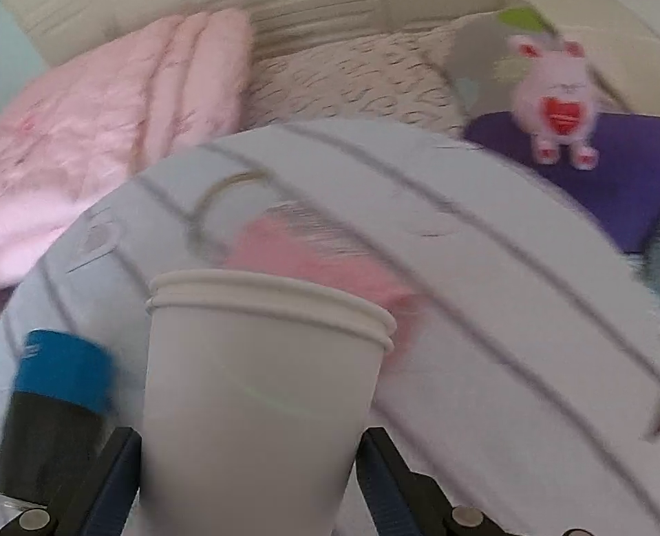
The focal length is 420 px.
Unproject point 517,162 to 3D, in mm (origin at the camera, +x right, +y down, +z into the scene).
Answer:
(243, -138, 495)

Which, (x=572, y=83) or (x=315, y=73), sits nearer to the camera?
(x=572, y=83)

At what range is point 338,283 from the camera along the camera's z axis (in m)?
0.19

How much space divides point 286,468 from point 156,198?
1.040 ft

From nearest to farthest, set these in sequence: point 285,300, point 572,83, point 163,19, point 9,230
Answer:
point 285,300 → point 572,83 → point 9,230 → point 163,19

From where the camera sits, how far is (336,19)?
63.12 inches

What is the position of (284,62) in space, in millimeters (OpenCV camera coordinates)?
(-123, -702, 1319)

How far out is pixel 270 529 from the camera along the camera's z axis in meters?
0.08

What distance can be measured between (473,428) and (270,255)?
5.28 inches

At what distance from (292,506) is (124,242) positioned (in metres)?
0.30

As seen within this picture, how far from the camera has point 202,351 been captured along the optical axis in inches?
3.42

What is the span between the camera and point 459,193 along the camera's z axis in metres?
0.28

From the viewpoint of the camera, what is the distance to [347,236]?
281 millimetres

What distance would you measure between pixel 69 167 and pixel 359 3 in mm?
1377

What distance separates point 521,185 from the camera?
279 millimetres

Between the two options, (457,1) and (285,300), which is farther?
(457,1)

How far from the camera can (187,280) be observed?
0.09 m
